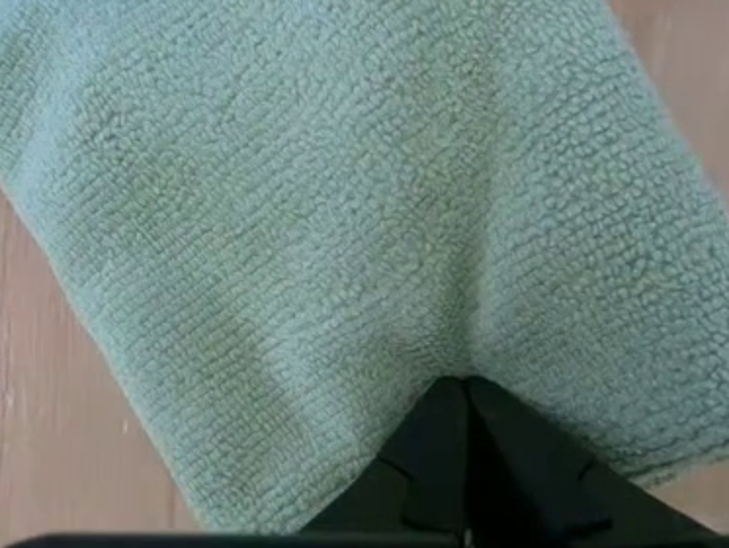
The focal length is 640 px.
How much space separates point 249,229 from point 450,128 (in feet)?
0.131

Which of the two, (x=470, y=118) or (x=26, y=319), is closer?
(x=470, y=118)

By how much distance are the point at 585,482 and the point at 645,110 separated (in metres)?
0.062

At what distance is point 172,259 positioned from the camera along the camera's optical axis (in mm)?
118

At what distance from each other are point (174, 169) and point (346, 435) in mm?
58

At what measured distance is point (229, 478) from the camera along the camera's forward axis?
0.369ft

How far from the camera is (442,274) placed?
0.105 m

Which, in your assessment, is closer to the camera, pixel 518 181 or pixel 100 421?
pixel 518 181

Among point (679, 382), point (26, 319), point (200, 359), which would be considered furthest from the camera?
point (26, 319)

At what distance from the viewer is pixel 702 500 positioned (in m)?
0.104

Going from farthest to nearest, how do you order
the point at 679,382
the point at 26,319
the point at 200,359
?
the point at 26,319, the point at 200,359, the point at 679,382

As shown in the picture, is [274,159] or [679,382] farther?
[274,159]

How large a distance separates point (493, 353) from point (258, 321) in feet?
0.137

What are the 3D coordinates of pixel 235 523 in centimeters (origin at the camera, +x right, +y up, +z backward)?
(-2.3, -4.5, -11.2)

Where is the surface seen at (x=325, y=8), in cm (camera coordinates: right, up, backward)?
(-0.7, 4.7, -11.6)

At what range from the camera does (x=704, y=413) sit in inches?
3.66

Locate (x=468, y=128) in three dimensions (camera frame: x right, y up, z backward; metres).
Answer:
(0.017, 0.024, -0.106)

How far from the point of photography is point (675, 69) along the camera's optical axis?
0.376ft

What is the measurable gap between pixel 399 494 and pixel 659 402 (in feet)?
0.169

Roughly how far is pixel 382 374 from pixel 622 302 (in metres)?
0.040

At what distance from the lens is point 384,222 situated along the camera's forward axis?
108mm

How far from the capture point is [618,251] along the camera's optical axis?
0.317 ft

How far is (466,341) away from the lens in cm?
10.4
